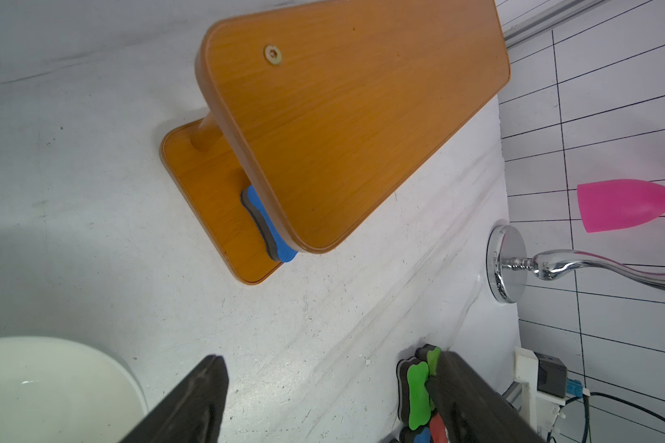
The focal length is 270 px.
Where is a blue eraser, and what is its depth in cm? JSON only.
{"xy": [276, 250], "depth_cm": 23.5}
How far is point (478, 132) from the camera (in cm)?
55.0
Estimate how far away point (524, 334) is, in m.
0.656
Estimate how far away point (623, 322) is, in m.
0.523
